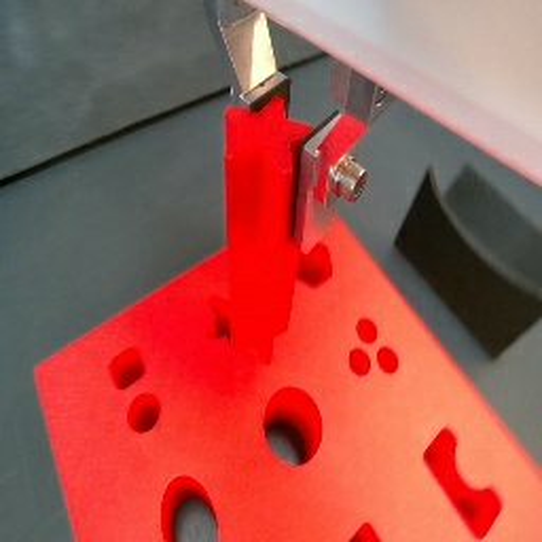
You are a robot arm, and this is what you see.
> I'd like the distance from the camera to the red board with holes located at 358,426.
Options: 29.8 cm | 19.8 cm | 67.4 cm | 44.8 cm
19.8 cm
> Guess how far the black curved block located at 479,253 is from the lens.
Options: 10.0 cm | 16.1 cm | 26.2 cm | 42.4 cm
26.2 cm
